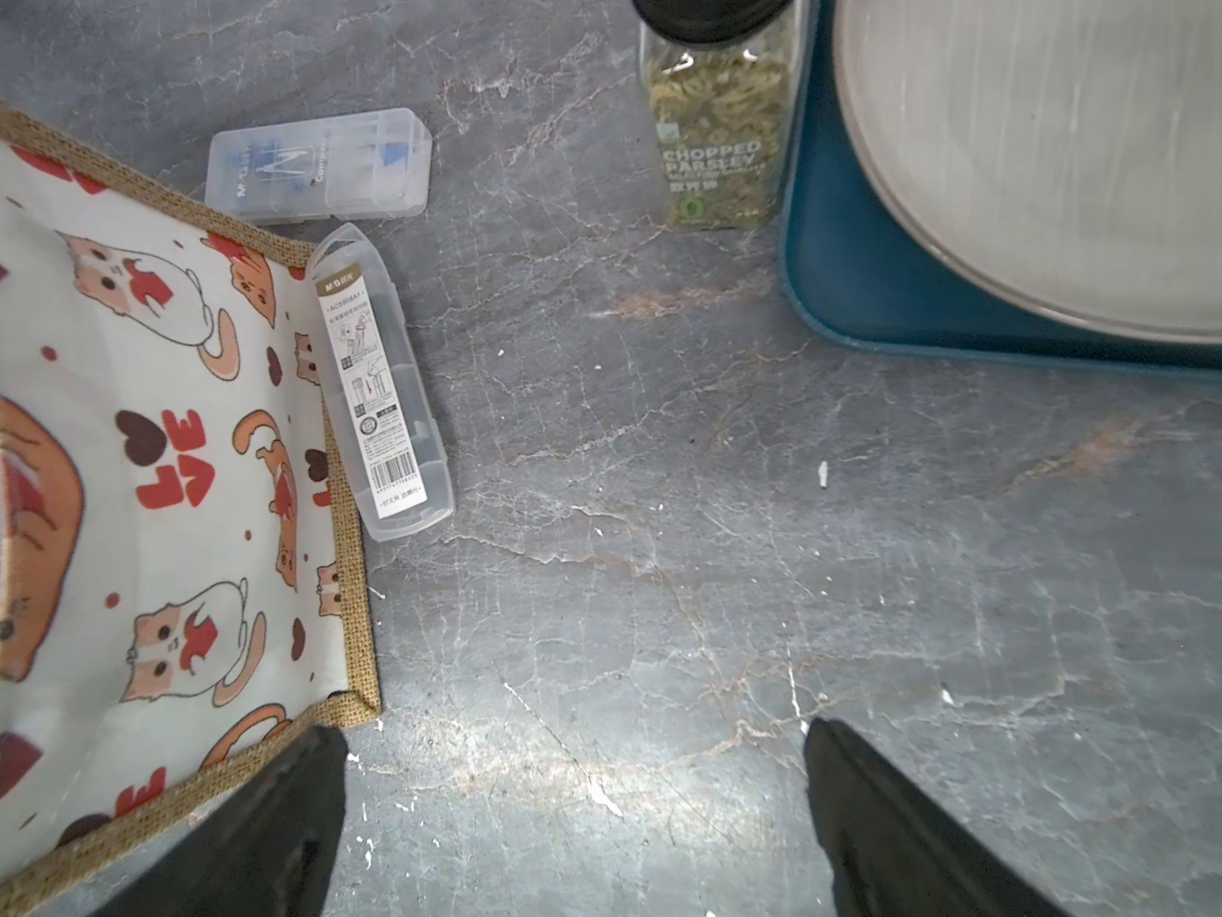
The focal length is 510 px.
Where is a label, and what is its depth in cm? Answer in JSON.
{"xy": [364, 371], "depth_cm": 23.6}
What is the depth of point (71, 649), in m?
0.12
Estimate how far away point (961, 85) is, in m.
0.18
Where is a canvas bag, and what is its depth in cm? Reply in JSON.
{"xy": [114, 625], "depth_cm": 13.1}
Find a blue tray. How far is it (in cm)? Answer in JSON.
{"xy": [868, 288], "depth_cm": 18.9}
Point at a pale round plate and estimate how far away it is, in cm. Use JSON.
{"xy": [1092, 144], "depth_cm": 16.7}
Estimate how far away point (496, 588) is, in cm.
23.1
